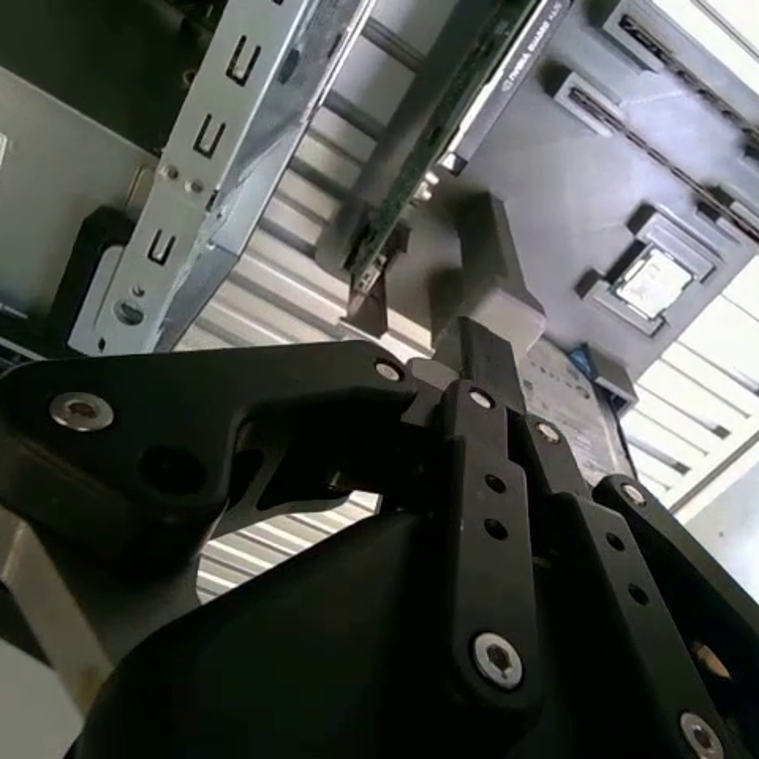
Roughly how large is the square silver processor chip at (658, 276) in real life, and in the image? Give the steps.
Actual span ≈ 3.4 cm
Endpoints: (633, 307), (672, 260)
Apparent span = √((672 - 633)² + (307 - 260)²) = 61 px
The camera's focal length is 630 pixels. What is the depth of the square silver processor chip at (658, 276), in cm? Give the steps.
Distance = focal length × actual span / apparent span = 630 × 3.4 / 61 = 35.1 cm
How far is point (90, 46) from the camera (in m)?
0.219
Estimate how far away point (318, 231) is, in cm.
35.9
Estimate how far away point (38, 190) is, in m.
0.190
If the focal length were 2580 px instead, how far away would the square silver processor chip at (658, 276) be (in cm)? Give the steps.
Distance = focal length × actual span / apparent span = 2580 × 3.4 / 61 = 143.8 cm
